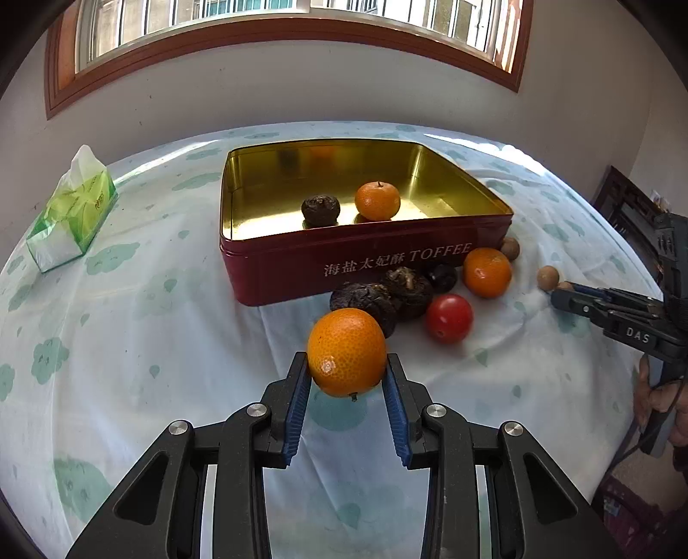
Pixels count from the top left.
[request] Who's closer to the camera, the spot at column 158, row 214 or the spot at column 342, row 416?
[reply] It looks like the spot at column 342, row 416 is nearer.
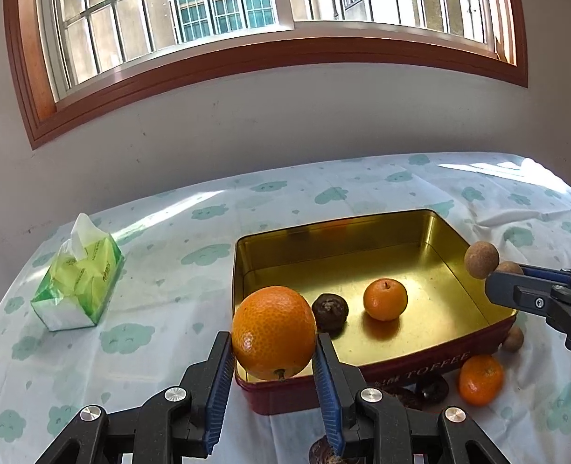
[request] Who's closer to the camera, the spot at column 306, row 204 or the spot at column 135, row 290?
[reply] It looks like the spot at column 135, row 290 is nearer.
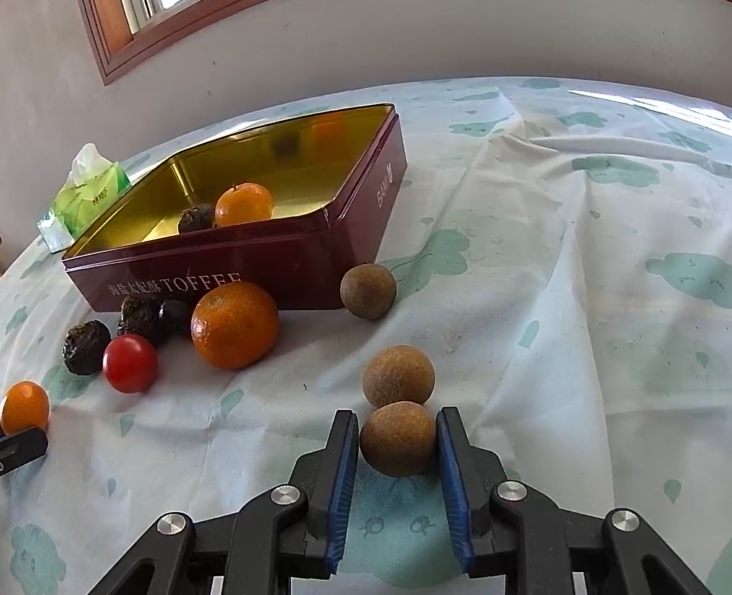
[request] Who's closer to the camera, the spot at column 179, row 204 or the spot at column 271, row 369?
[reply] It looks like the spot at column 271, row 369 is nearer.
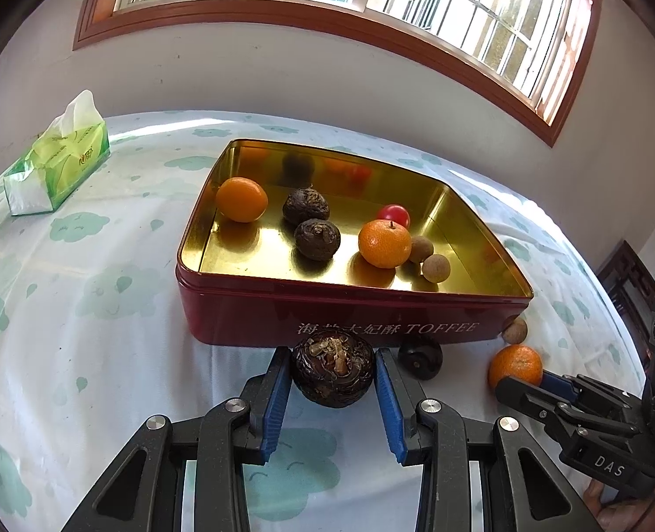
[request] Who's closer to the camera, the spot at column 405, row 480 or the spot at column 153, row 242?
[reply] It looks like the spot at column 405, row 480 is nearer.
